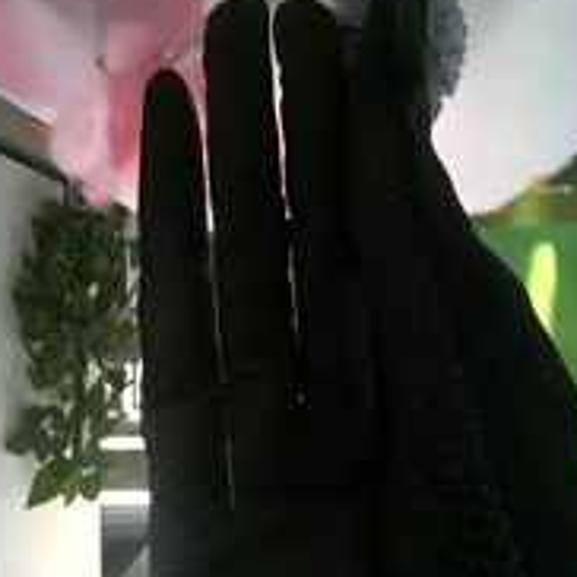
- Give me the depth of point column 106, row 315.
- ~2.66 meters
- Which of the two, point column 103, row 220 or point column 543, row 23, is further from the camera?
- Point column 103, row 220
- Determine the distance from point column 103, row 220 to point column 565, row 61.
- ~2.95 meters
- I want to know how far point column 565, row 61 is from the camera.
- ~0.15 meters
- Quick one: depth of point column 30, row 565?
- ~2.48 meters
- camera to point column 118, row 410 distance pls
- ~2.78 meters
- Could you work out the distance between point column 106, row 315 and point column 30, row 565?
- ~1.04 meters
